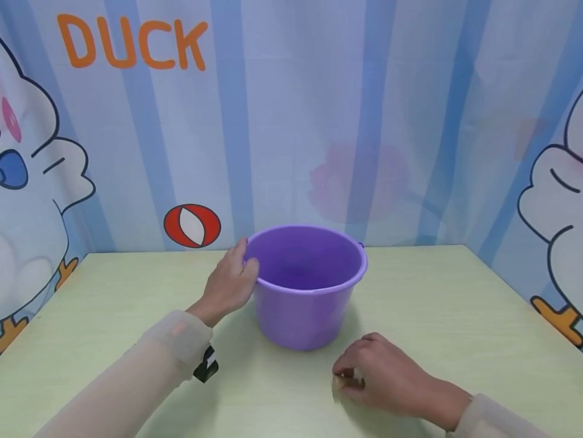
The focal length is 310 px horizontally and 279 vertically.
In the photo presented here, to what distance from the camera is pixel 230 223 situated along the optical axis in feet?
2.544

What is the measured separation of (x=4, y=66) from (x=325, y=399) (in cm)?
82.5

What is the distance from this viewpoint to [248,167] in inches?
27.55

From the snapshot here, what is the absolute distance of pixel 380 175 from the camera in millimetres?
741

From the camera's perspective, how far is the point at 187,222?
29.93 inches

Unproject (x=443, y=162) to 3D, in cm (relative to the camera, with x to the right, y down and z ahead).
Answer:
(34.0, -14.0, 74.4)

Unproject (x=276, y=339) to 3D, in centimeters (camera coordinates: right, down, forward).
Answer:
(-2.7, 23.2, 55.0)

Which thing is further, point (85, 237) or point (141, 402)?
point (85, 237)

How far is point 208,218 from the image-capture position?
0.765m

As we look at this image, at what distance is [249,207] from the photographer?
0.753 metres

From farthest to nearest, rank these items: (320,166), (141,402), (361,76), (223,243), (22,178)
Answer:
(223,243) → (320,166) → (361,76) → (22,178) → (141,402)

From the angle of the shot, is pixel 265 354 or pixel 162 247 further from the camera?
pixel 162 247

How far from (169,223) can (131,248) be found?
0.133 meters

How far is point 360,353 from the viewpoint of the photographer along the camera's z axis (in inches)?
16.77

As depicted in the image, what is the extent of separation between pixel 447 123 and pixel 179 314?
2.195ft

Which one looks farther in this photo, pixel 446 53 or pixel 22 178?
pixel 446 53

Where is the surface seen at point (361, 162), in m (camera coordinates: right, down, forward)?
(0.153, -0.139, 0.720)

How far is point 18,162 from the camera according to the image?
0.505 metres

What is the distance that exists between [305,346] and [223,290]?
21.5 centimetres

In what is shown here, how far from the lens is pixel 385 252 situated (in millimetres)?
843

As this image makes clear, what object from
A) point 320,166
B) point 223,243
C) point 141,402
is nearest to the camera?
point 141,402

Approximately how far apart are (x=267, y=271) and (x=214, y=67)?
45.4 centimetres

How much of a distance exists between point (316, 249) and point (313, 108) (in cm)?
31.7
